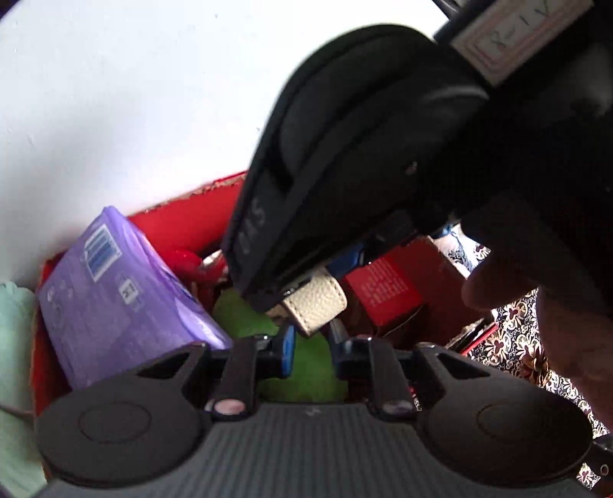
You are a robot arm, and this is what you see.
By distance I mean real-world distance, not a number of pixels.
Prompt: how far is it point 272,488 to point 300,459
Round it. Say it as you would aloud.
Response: one centimetre

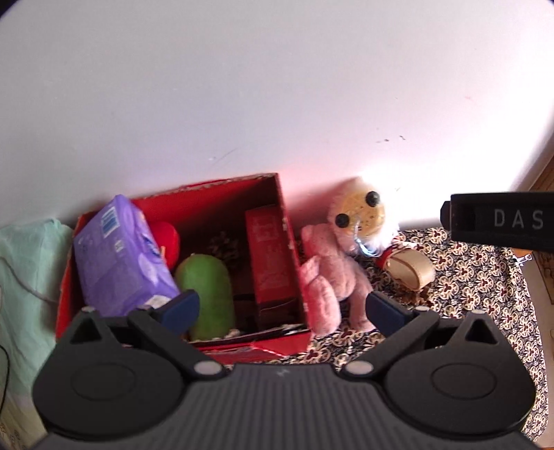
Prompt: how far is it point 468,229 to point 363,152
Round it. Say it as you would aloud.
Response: twenty-two centimetres

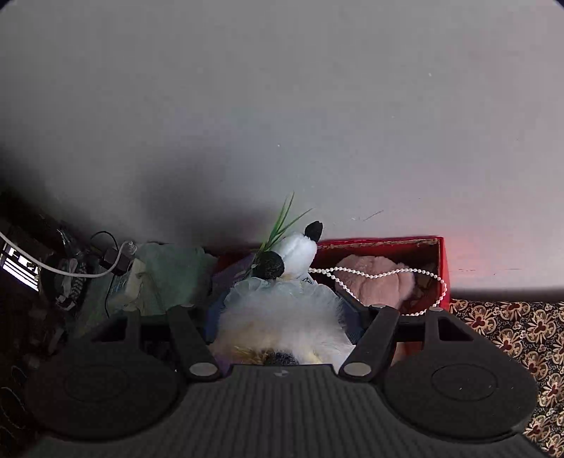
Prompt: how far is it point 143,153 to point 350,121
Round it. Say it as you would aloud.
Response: twenty-three centimetres

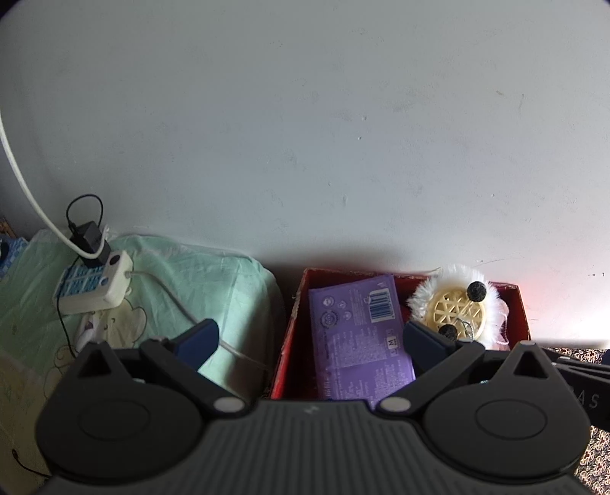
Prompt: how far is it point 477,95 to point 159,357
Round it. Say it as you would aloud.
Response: thirty centimetres

